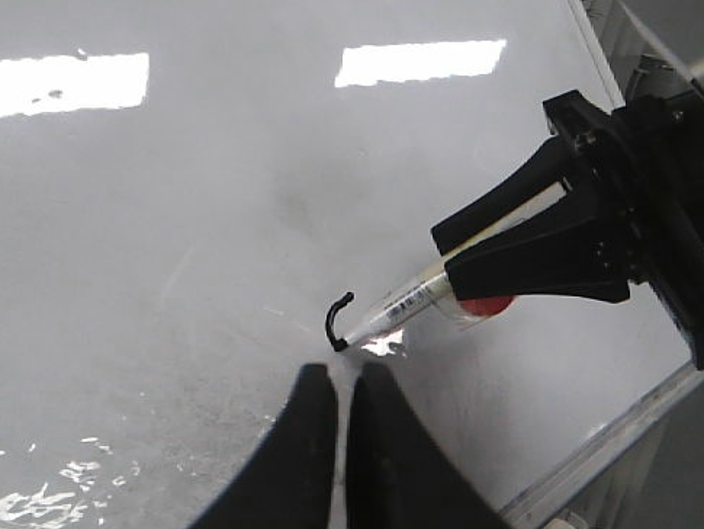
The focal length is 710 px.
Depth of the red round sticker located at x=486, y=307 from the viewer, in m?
It's roughly 0.32 m from the lens.

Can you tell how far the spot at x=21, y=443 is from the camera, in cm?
It's roughly 25 cm from the lens.

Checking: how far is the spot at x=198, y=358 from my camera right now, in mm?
Estimated at 298 mm.

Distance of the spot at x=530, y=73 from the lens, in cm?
Its depth is about 54 cm.

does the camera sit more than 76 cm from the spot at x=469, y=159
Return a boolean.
False

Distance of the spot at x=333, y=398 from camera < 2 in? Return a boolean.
False

